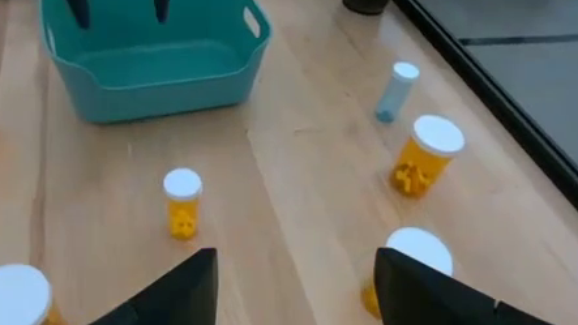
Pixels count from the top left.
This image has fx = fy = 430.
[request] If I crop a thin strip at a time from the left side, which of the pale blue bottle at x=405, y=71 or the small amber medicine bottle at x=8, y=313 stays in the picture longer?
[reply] The pale blue bottle
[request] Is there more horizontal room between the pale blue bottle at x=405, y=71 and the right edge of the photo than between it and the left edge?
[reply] No
